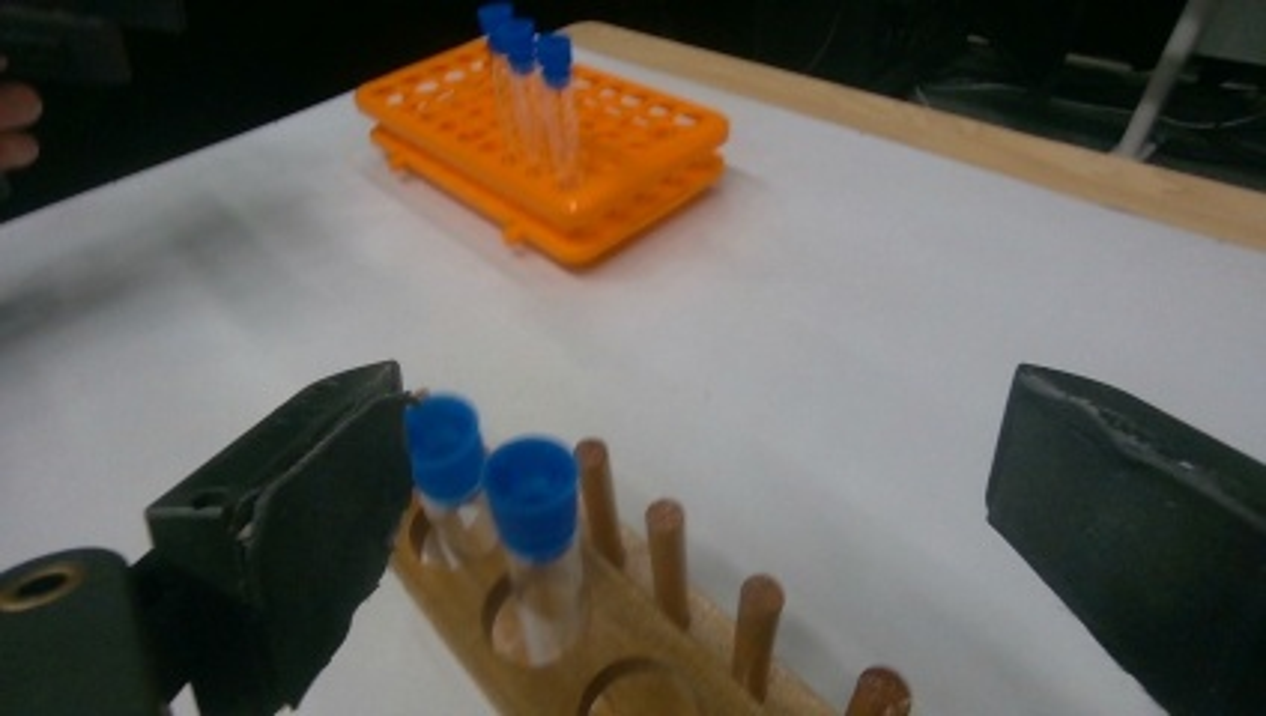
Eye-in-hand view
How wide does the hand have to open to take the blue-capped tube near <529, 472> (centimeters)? Roughly 1.3 cm.
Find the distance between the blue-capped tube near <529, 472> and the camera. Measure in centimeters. Maybe 10.9 cm.
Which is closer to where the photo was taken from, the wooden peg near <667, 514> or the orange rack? The wooden peg.
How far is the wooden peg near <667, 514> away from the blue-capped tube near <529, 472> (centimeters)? About 6.0 cm, straight-line.
